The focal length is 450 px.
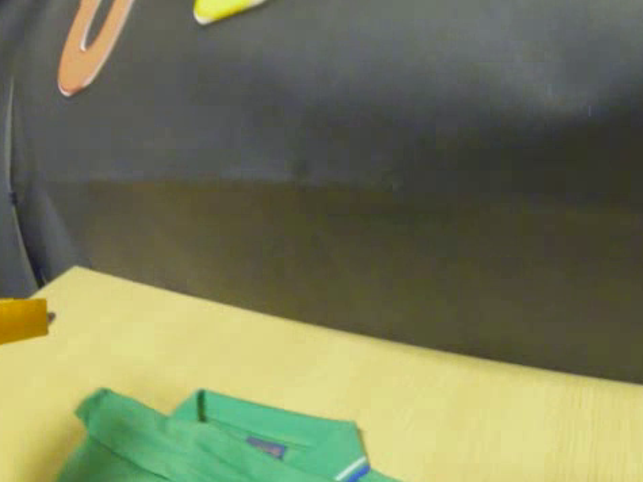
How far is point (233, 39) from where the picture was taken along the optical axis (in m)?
0.324

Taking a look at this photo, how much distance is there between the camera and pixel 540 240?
24.7cm

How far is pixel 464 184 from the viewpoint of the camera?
257 millimetres

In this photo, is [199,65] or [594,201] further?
[199,65]

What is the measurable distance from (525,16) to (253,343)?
380 millimetres

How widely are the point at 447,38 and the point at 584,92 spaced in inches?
3.45

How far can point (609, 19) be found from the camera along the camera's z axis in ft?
0.545

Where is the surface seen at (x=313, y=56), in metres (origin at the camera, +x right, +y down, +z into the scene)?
(-0.020, -0.147, 0.283)

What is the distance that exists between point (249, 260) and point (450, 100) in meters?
0.253

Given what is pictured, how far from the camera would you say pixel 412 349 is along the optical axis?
0.366 m

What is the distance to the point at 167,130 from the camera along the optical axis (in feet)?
1.325

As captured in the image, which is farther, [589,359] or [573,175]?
[589,359]

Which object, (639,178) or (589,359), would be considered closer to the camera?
(639,178)

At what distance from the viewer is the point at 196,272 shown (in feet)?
1.588

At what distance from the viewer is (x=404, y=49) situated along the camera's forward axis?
0.244 meters

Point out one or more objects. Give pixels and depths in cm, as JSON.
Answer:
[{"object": "collar", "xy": [271, 433], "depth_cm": 29.5}]

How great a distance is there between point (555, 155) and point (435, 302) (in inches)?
6.44

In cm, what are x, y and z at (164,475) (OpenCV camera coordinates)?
(-13.6, 17.4, 26.2)
